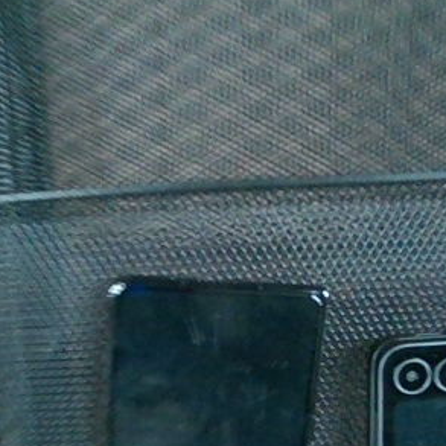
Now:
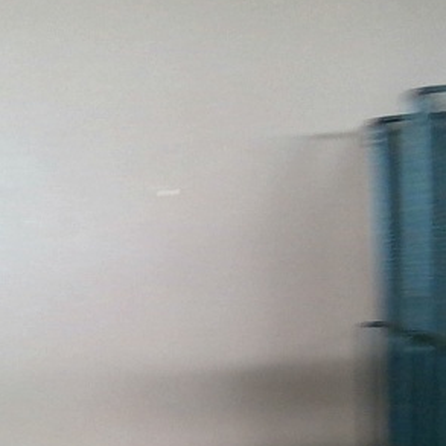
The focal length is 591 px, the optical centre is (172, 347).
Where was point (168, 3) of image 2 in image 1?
out of view
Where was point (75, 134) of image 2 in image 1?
out of view
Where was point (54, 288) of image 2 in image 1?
out of view
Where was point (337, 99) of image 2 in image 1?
out of view
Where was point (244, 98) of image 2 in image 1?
out of view
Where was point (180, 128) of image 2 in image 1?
out of view
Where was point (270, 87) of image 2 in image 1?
out of view
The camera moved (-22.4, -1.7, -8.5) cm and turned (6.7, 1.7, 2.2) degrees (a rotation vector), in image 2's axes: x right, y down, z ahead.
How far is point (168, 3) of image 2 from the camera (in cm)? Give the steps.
Same point in image 1: out of view, so can't triangulate
Depth by eye: about 37.7 cm
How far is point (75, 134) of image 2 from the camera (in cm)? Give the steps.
Same point in image 1: out of view, so can't triangulate
Depth by eye: about 38.5 cm
